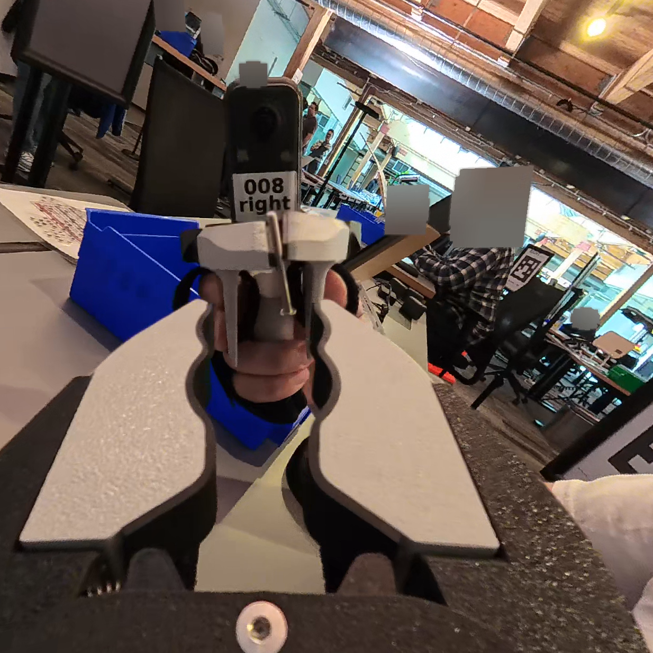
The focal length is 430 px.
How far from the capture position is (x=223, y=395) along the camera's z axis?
1.295 feet

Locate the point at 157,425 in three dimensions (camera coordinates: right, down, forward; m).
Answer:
(-0.033, 0.019, 0.077)

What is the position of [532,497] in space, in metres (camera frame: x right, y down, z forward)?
(0.033, 0.028, 0.075)

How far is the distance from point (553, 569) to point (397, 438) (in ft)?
0.094

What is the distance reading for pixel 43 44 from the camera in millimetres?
708

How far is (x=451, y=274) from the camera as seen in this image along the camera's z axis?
232.9 cm

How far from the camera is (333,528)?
0.072 m

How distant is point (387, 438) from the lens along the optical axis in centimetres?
8.2

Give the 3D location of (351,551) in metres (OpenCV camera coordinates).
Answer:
(0.003, 0.038, 0.072)

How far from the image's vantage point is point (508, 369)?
7.083ft

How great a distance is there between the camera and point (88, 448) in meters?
0.071

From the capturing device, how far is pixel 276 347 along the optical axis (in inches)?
8.69

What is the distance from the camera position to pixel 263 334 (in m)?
0.220
